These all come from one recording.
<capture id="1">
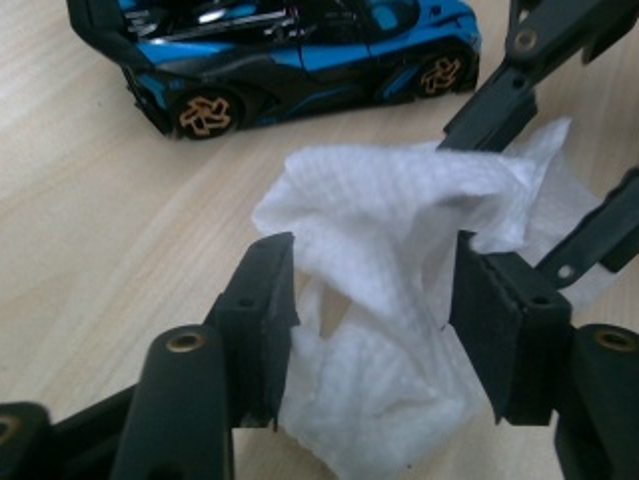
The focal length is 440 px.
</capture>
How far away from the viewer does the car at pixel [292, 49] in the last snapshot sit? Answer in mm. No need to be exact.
Approximately 142 mm.
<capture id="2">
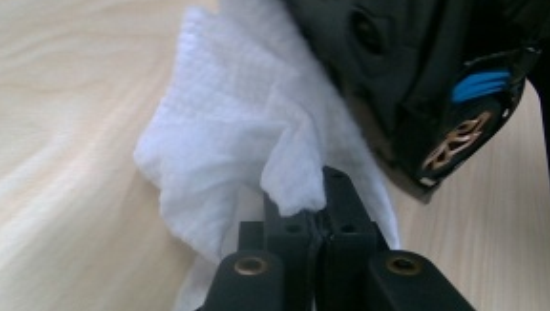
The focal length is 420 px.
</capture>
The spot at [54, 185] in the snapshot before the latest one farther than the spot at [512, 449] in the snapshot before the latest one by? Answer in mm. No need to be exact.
Around 22 mm deeper.
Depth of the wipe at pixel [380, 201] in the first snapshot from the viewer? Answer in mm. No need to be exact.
It's 94 mm away.
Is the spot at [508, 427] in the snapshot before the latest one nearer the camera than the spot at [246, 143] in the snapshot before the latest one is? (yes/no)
yes
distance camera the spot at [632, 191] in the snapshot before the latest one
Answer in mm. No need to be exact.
I'd estimate 96 mm.
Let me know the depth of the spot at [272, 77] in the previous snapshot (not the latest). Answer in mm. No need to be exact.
The camera is 139 mm from the spot at [272, 77] in the previous snapshot (not the latest).
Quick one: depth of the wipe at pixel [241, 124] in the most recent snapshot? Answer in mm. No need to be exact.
Somewhere near 108 mm.
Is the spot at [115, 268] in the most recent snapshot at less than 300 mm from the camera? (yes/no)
yes
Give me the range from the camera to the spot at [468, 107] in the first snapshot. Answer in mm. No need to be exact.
The spot at [468, 107] in the first snapshot sits about 115 mm away.
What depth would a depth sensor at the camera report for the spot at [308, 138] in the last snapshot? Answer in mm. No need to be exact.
About 96 mm from the camera.
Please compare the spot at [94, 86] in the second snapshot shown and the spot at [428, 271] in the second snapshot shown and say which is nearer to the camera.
The spot at [428, 271] in the second snapshot shown is nearer.
